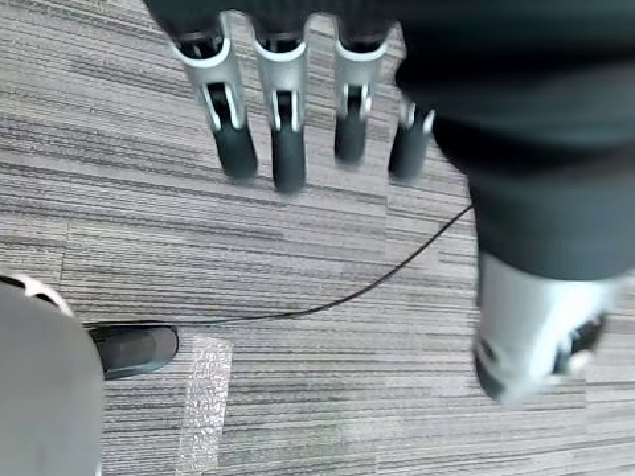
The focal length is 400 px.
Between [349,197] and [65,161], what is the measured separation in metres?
0.428

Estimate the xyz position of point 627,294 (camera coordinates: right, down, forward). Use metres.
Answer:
(0.706, 0.127, 0.910)

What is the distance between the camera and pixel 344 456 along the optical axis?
650mm

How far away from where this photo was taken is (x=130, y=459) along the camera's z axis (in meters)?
0.541

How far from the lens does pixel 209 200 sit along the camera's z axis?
61.3cm

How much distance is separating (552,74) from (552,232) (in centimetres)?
4.0

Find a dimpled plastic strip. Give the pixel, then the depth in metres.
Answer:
(203,409), 0.583 metres

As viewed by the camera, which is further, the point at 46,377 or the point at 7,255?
the point at 7,255

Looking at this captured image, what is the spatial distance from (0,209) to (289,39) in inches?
22.42

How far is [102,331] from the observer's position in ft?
1.768

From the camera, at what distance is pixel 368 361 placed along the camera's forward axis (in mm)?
679

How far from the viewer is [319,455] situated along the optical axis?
636 millimetres

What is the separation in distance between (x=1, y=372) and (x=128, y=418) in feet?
1.417

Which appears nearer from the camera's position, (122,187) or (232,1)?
(232,1)

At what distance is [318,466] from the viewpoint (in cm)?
63.3

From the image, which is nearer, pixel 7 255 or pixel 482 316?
pixel 482 316

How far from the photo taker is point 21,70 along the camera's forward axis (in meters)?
0.557

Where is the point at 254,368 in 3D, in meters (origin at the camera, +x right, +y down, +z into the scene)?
(-0.095, 0.196, 0.614)
